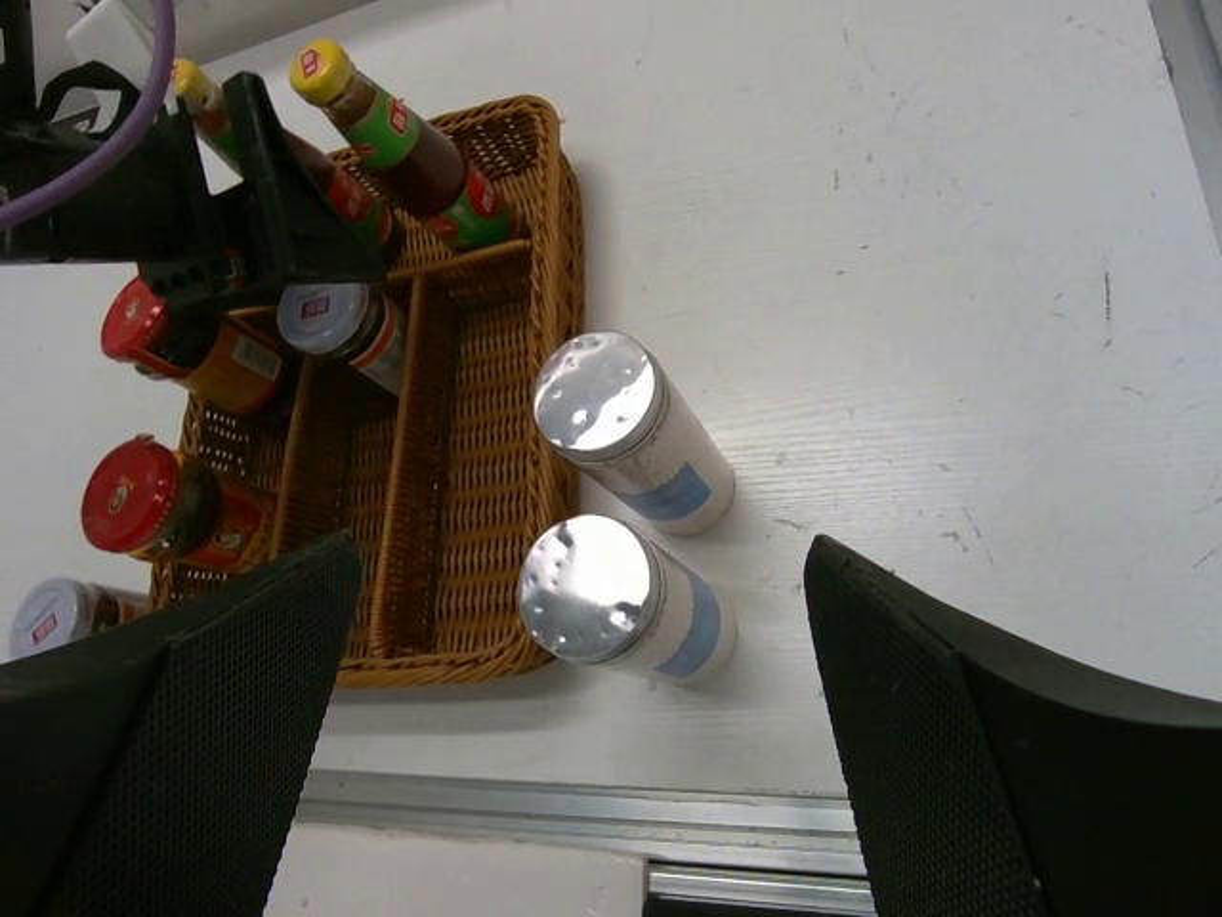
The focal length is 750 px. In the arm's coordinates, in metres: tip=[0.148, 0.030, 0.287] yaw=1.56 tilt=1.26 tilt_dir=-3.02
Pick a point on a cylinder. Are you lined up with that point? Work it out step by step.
Cylinder: at (613, 415)
Where the gripper would land if lowered straight down: (789, 672)
Gap right in the image ≈ -0.044 m
Gap up in the image ≈ 0.092 m
Image right, in the arm's axes = (cos(yaw), sin(yaw)) = (cos(1.56), sin(1.56)) = (0.011, 1.000)
Image up, in the arm's axes = (-sin(yaw), cos(yaw)) = (-1.000, 0.011)
Move = gap right × image right + gap up × image up = -0.044 × (0.011, 1.000) + 0.092 × (-1.000, 0.011) = (-0.092, -0.043) m
New position = tip + move = (0.148, 0.030) + (-0.092, -0.043) = (0.056, -0.013) m
Distance to move = √((-0.092)² + (-0.043)²) = 0.102 m
Lined up (within 0.02 m)? 0.102 ≥ 0.02, so no
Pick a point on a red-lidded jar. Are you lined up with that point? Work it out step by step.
Red-lidded jar: at (155, 505)
Where the gripper would land if lowered straight down: (789, 672)
Gap right in the image ≈ -0.313 m
Gap up in the image ≈ 0.081 m
Image right, in the arm's axes = (cos(yaw), sin(yaw)) = (cos(1.56), sin(1.56)) = (0.011, 1.000)
Image up, in the arm's axes = (-sin(yaw), cos(yaw)) = (-1.000, 0.011)
Move = gap right × image right + gap up × image up = -0.313 × (0.011, 1.000) + 0.081 × (-1.000, 0.011) = (-0.084, -0.312) m
New position = tip + move = (0.148, 0.030) + (-0.084, -0.312) = (0.064, -0.282) m
Distance to move = √((-0.084)² + (-0.312)²) = 0.323 m
Lined up (within 0.02 m)? 0.323 ≥ 0.02, so no
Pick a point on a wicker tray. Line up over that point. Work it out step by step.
Wicker tray: at (443, 482)
Where the gripper would land if lowered straight down: (789, 672)
Gap right in the image ≈ -0.218 m
Gap up in the image ≈ 0.127 m
Image right, in the arm's axes = (cos(yaw), sin(yaw)) = (cos(1.56), sin(1.56)) = (0.011, 1.000)
Image up, in the arm's axes = (-sin(yaw), cos(yaw)) = (-1.000, 0.011)
Move = gap right × image right + gap up × image up = -0.218 × (0.011, 1.000) + 0.127 × (-1.000, 0.011) = (-0.129, -0.217) m
New position = tip + move = (0.148, 0.030) + (-0.129, -0.217) = (0.019, -0.187) m
Distance to move = √((-0.129)² + (-0.217)²) = 0.252 m
Lined up to begin with (within 0.02 m)? 0.252 ≥ 0.02, so no
